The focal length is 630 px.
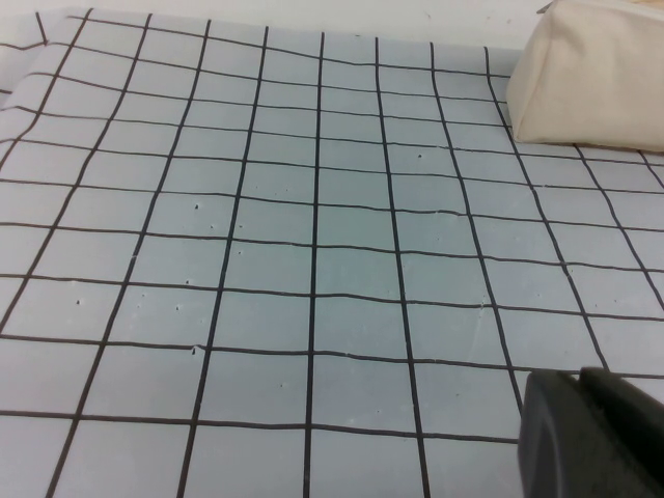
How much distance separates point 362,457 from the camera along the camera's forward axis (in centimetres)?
33.9

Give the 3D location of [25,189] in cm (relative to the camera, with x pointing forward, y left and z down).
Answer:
(46.9, 22.4, -5.5)

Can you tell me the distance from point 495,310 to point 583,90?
266 millimetres

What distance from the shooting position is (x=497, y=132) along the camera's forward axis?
0.632 meters

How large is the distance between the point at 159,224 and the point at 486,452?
0.884 feet

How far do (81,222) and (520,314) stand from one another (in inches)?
12.46

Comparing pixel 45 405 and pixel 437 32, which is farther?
pixel 437 32

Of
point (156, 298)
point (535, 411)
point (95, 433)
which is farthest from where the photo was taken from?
point (156, 298)

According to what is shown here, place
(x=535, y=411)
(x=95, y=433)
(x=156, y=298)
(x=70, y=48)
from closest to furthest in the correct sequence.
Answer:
(x=535, y=411)
(x=95, y=433)
(x=156, y=298)
(x=70, y=48)

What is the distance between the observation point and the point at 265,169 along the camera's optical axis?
1.722ft

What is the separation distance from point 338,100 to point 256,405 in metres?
0.371

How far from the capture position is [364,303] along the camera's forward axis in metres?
0.425

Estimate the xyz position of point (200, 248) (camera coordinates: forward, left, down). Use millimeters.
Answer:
(442, 90, -10)

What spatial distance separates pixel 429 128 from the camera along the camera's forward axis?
61.8cm

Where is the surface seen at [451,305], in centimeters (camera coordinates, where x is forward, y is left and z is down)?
(43.8, -8.6, 3.0)

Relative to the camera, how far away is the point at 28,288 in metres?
0.399

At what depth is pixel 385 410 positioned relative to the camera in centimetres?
36.3

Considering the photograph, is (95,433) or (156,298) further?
(156,298)

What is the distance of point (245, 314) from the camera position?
0.402 metres

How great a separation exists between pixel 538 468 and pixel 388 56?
67.4 centimetres

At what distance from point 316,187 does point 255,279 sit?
4.84 inches

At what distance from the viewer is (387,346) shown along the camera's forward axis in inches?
15.75

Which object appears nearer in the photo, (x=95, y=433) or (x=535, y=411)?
(x=535, y=411)
